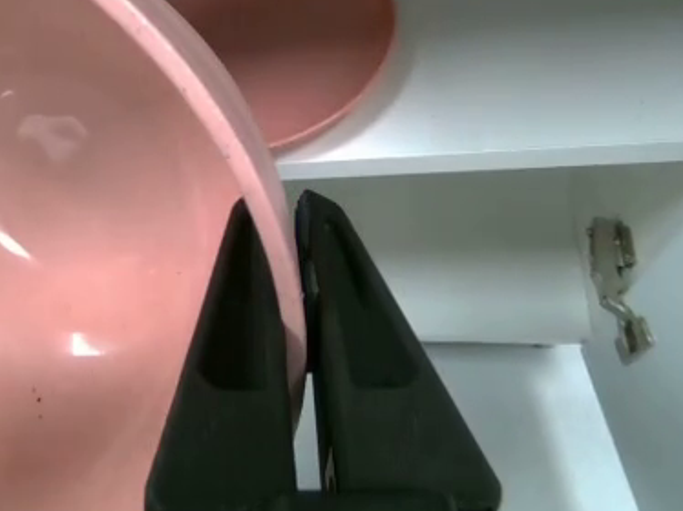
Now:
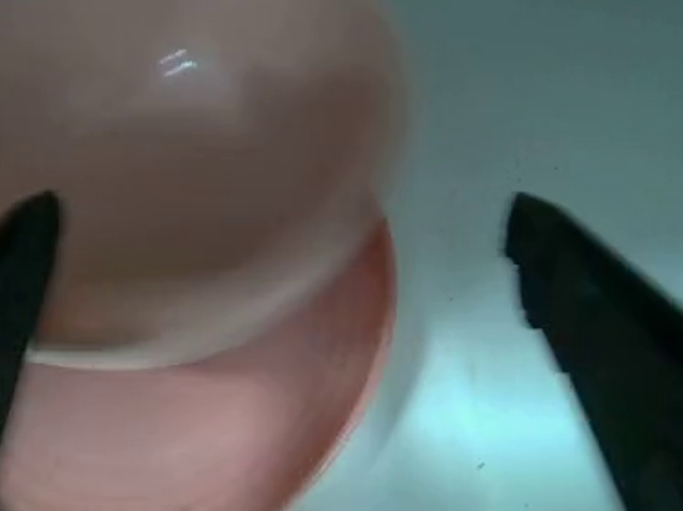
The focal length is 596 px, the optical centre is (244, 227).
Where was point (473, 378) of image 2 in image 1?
[431, 77]
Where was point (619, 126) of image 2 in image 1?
out of view
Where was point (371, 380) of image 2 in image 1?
[381, 68]
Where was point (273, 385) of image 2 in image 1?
[333, 75]
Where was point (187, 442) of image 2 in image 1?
[290, 101]
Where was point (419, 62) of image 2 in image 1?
out of view
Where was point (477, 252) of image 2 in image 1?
[440, 24]
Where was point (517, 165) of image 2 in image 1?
out of view
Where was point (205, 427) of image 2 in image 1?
[299, 95]
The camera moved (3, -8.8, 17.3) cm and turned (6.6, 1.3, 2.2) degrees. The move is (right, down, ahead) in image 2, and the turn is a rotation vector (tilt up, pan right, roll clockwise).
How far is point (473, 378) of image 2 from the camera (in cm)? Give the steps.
In image 1: (431, 77)
Lens distortion: small
Without the rotation = (431, 77) rotated by (-6.6, -1.3, -2.2) degrees = (408, 142)
Disparity in y = 142 - 378 = -236 px
Pixels from centre = 142 - 227 = -85 px
Depth = (focal length · move down - pixels from centre · move ahead) / disparity = (596 · (-8.8) - (-85) · 17.3) / (-236) = (-5244.8 - (-1470.5)) / (-236) = -3774.3 / (-236) = 16.0 cm
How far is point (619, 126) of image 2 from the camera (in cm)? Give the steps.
In image 1: out of view, so can't triangulate
Estimated depth ≈ 18.6 cm
